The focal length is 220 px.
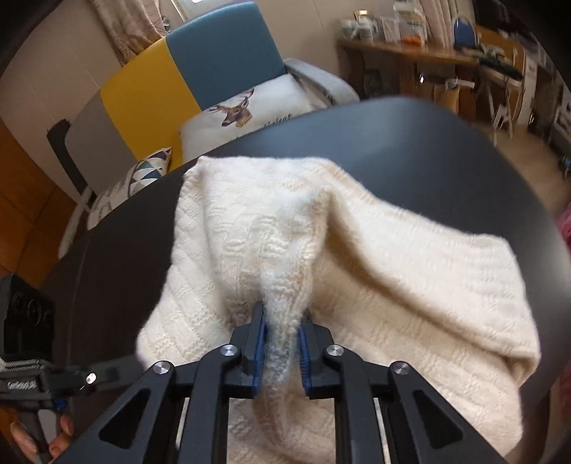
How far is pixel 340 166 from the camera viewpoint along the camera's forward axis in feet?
0.798

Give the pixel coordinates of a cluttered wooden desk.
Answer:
(410,53)

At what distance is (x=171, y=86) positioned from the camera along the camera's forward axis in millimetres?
593

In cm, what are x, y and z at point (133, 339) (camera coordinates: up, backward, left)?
(-11.0, -20.3, 17.7)

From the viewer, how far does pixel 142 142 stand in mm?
726

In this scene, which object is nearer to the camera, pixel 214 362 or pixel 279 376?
pixel 214 362

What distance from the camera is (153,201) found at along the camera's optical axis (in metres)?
0.335

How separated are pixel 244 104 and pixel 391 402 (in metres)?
0.698

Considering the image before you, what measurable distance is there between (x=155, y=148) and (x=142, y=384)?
98.5 cm

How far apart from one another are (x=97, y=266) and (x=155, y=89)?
0.725 m

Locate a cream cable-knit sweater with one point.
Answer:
[375, 256]

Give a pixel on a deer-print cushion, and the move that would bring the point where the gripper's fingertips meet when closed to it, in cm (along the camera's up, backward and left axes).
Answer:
[235,111], offset (43.9, -41.6, 13.5)

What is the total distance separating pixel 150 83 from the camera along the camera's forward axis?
556mm

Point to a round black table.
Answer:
[410,142]

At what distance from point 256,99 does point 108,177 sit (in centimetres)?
64.3

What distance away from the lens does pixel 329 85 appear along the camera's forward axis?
416mm

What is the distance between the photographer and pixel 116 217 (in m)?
0.366

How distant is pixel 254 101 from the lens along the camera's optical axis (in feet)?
1.755

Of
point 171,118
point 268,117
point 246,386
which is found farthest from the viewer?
point 171,118

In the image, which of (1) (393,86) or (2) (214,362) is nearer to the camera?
(2) (214,362)

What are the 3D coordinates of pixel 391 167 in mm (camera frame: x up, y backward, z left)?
(95, -222, -130)
